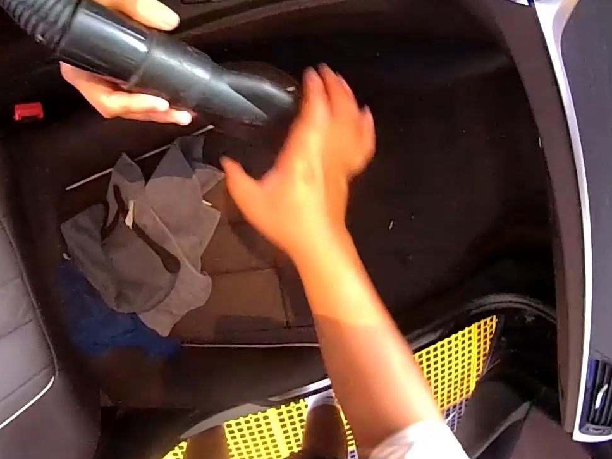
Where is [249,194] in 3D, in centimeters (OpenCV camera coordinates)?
(-4.9, -3.0, 33.7)

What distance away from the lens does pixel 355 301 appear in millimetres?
334

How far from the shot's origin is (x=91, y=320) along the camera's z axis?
0.523 meters

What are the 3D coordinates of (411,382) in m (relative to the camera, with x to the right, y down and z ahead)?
(0.101, 0.145, 0.338)

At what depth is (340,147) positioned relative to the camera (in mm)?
328

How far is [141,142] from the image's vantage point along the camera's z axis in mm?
497

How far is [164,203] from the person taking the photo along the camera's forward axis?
18.76 inches

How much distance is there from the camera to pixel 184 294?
0.531 m

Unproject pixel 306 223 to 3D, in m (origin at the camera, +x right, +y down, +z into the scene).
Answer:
(0.000, -0.005, 0.325)

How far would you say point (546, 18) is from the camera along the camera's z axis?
0.790 ft

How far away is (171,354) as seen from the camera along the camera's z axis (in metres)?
0.581

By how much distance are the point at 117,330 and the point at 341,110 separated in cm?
46.3

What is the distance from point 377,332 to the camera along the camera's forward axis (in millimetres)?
337
